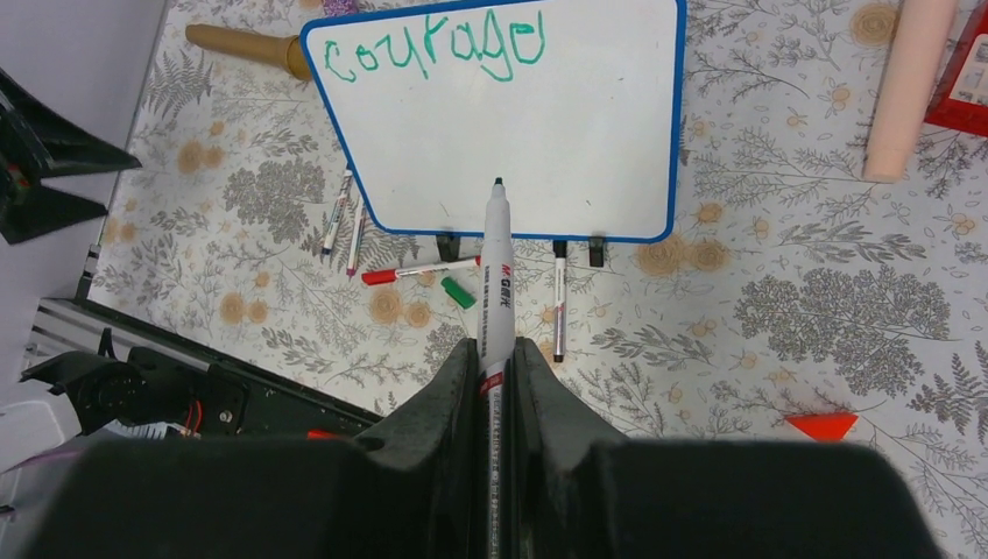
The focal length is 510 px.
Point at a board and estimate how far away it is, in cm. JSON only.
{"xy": [513, 151], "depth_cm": 43.5}
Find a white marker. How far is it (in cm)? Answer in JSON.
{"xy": [496, 268], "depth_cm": 14.6}
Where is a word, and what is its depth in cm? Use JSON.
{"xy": [433, 49], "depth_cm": 38.7}
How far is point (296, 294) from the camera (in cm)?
59.1
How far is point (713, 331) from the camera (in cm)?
44.8
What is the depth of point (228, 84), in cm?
65.8
